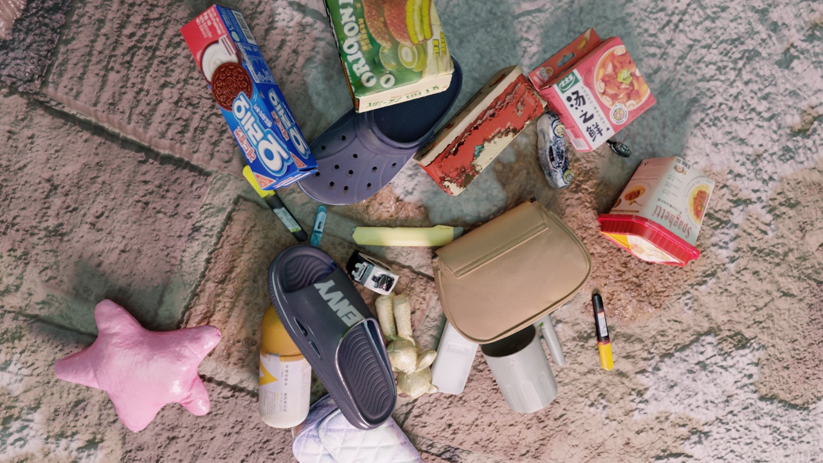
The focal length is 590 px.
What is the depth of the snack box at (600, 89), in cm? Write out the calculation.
Edges: (566, 46), (621, 129)
True span ≈ 13.2 cm
Span in the image = √((621 - 566)² + (129 - 46)²) = 100 px
Distance from the camera = focal length · true span / span in the image = 590 · 13.2 / 100 = 77.9 cm
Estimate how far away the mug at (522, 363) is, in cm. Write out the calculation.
Edges: (515, 333), (548, 405)
True span ≈ 11.5 cm
Span in the image = √((548 - 515)² + (405 - 333)²) = 79 px
Distance from the camera = focal length · true span / span in the image = 590 · 11.5 / 79 = 85.9 cm
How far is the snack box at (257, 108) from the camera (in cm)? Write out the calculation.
Edges: (205, 10), (293, 184)
True span ≈ 22.3 cm
Span in the image = √((293 - 205)² + (184 - 10)²) = 195 px
Distance from the camera = focal length · true span / span in the image = 590 · 22.3 / 195 = 67.5 cm
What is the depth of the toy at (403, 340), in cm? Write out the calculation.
Edges: (391, 293), (419, 397)
True span ≈ 15.0 cm
Span in the image = √((419 - 391)² + (397 - 293)²) = 108 px
Distance from the camera = focal length · true span / span in the image = 590 · 15.0 / 108 = 81.9 cm
